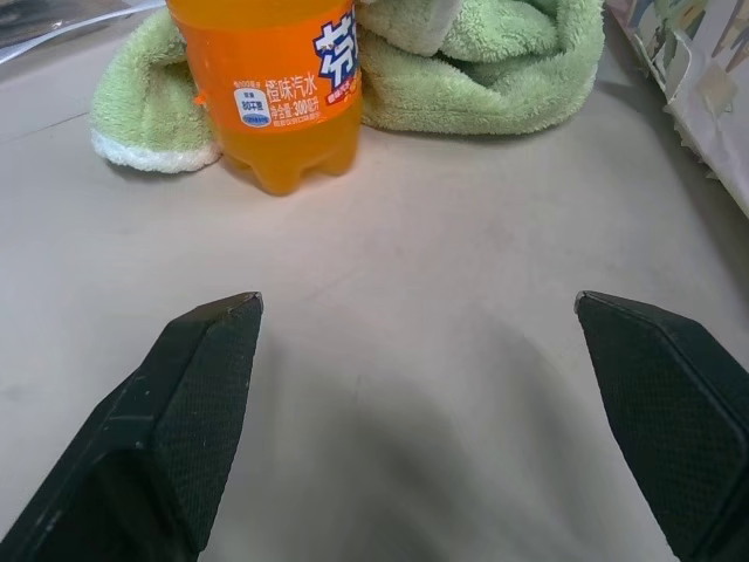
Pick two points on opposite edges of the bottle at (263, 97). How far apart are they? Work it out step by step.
Real size ≈ 5.5 cm
Edge pixels: (198, 97), (359, 97)
Size in pixels = 359 - 198 = 161 px
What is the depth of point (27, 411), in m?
0.118
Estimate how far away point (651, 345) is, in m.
0.073
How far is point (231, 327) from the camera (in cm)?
8.4
